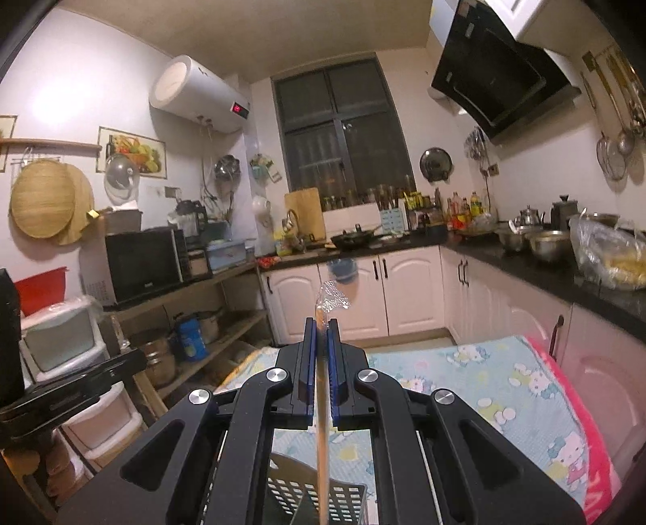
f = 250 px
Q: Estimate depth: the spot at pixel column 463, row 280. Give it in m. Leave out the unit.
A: 1.112
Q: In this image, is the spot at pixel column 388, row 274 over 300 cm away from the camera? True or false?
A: false
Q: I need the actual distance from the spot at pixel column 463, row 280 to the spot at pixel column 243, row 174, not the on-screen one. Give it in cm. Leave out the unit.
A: 185.1
